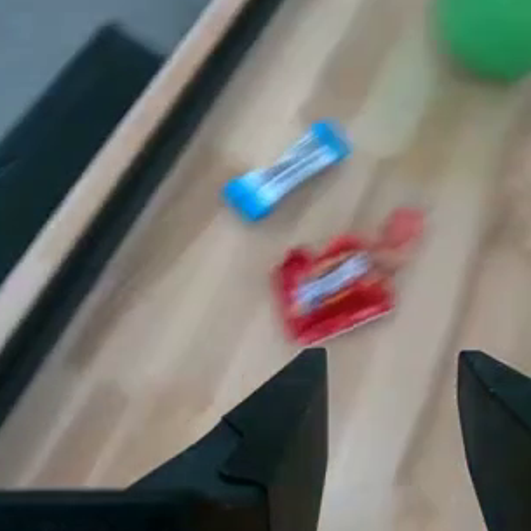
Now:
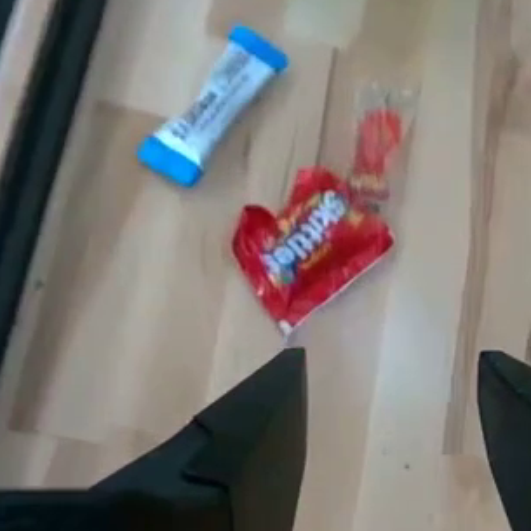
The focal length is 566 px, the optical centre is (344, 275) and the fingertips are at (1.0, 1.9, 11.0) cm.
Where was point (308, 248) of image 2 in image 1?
[329, 291]
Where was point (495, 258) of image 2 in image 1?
[466, 341]
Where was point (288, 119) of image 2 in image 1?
[336, 195]
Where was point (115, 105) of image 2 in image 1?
[216, 150]
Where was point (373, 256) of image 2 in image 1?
[375, 312]
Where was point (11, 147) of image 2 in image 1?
[136, 159]
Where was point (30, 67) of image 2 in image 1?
[165, 110]
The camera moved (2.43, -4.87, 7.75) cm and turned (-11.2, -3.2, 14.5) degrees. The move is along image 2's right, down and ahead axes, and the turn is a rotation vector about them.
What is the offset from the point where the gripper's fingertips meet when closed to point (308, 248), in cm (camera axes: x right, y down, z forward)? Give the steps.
Same point in image 1: (329, 291)
Lens distortion: small
Without the rotation = (329, 291) rotated by (11.2, 3.2, -14.5) degrees = (351, 180)
Disparity in y = 180 - 248 = -68 px
Pixels from centre = 180 - 275 = -95 px
Depth = (focal length × move down - pixels from centre × move ahead) / disparity = (566 × (-4.87) - (-95) × 7.75) / (-68) = (-2756.42 - (-736.25)) / (-68) = -2020.17 / (-68) = 29.7 cm
Right of the camera = (x - centre x) × depth / focal length = (308 - 344) × 29.7 / 566 = -1.9 cm
Down from the camera = (y - centre y) × depth / focal length = (248 - 275) × 29.7 / 566 = -1.4 cm
Offset = (right, down, depth) - fingertips = (-1.9, -1.4, 29.7) - (1.0, 1.9, 11.0) = (-2.9, -3.3, 18.7) cm
Between the fingers? no
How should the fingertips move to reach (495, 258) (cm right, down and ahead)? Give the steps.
Same point in image 1: (466, 341)
Lens distortion: small
Without the rotation = (466, 341) rotated by (11.2, 3.2, -14.5) degrees = (498, 194)
Disparity in y = 194 - 258 = -64 px
Pixels from centre = 194 - 275 = -81 px
Depth = (focal length × move down - pixels from centre × move ahead) / disparity = (566 × (-4.87) - (-81) × 7.75) / (-64) = (-2756.42 - (-627.75)) / (-64) = -2128.67 / (-64) = 33.3 cm
Right of the camera = (x - centre x) × depth / focal length = (495 - 344) × 33.3 / 566 = 8.9 cm
Down from the camera = (y - centre y) × depth / focal length = (258 - 275) × 33.3 / 566 = -1.0 cm
Offset = (right, down, depth) - fingertips = (8.9, -1.0, 33.3) - (1.0, 1.9, 11.0) = (7.9, -2.9, 22.3) cm
Between the fingers? no
